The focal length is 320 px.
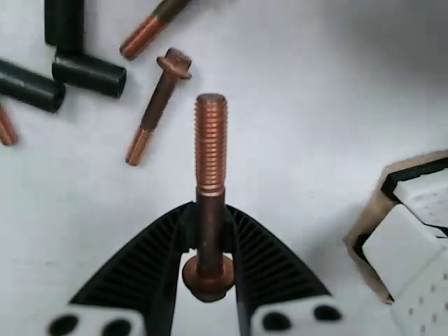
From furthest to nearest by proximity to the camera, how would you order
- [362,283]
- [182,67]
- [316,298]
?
[362,283] > [182,67] > [316,298]

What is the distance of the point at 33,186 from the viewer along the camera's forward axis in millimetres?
210

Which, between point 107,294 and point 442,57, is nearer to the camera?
point 107,294

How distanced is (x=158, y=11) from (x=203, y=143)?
9.4 cm

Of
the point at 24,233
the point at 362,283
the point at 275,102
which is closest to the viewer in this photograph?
the point at 275,102

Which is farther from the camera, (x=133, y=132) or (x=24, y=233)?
(x=24, y=233)

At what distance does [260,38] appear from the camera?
0.177 meters

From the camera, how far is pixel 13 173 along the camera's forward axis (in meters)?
0.206

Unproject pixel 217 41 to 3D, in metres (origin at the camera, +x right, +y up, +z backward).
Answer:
(-0.003, 0.070, -0.176)

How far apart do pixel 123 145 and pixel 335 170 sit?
141mm

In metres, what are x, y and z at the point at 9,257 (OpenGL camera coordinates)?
(-0.159, -0.067, -0.235)

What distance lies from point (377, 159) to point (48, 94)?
0.204 m

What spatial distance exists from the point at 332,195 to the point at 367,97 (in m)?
0.070

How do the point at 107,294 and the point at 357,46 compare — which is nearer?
the point at 107,294

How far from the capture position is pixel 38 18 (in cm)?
16.6

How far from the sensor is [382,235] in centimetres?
21.5

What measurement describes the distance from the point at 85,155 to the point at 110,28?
0.261 ft

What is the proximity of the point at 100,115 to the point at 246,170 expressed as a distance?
9.8 cm

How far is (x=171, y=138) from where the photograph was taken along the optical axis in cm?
20.0

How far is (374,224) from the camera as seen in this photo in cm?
23.7

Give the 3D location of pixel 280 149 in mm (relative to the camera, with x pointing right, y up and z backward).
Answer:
(38, 12, -207)

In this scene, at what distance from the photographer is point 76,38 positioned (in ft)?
0.529

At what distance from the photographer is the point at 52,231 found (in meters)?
0.227
